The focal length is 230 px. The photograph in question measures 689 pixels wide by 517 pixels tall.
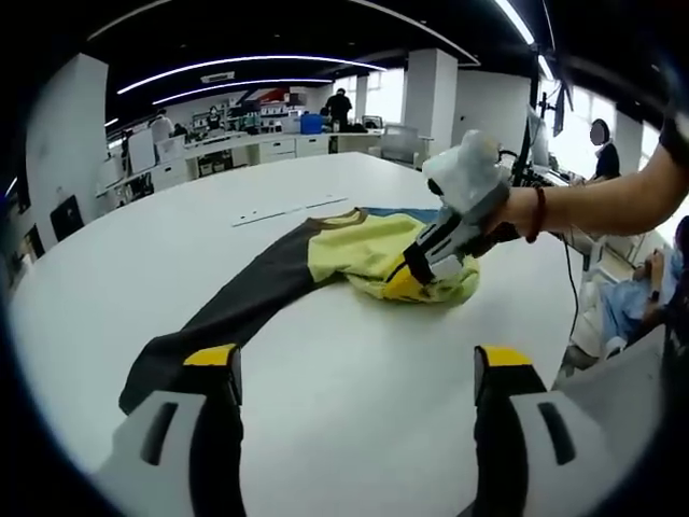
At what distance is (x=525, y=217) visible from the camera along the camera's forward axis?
0.608ft

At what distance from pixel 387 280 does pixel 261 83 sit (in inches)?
285.20

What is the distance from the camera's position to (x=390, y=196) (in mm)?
608

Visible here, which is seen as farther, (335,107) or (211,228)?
(335,107)

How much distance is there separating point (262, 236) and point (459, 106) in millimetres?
5429

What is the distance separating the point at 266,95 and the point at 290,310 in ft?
23.465

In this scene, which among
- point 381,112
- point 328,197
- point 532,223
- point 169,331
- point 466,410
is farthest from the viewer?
point 381,112

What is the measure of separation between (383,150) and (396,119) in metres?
2.991

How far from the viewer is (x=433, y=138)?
3380 mm

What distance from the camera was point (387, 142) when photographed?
8.813 ft

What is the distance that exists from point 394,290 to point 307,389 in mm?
147

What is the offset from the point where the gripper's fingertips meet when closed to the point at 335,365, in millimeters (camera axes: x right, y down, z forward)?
(-17, 62, 85)

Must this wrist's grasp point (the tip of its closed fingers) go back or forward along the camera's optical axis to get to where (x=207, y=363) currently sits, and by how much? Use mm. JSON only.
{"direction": "back", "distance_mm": 51}

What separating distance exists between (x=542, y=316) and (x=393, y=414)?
0.899 feet

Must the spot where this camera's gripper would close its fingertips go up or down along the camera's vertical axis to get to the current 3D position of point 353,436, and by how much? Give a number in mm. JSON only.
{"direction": "down", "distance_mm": 106}

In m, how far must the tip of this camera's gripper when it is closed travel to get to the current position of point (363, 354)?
0.112

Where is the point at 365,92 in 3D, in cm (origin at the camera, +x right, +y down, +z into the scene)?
(30.5, -466.2, 534.1)

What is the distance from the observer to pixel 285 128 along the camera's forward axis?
98.90 inches

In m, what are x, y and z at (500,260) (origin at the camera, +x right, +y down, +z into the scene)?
(0.280, 0.012, 0.374)

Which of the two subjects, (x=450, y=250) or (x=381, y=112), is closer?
(x=450, y=250)

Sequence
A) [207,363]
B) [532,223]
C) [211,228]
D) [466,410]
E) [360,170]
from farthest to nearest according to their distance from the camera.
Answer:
[360,170] > [211,228] > [532,223] > [466,410] > [207,363]

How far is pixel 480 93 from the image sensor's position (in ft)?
11.054

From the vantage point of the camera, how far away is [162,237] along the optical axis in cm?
39.6

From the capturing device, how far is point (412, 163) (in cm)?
256.6

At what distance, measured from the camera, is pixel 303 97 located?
14.111ft

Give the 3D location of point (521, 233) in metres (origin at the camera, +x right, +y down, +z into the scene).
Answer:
(0.186, -0.023, 0.203)

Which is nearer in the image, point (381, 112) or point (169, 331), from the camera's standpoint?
point (169, 331)
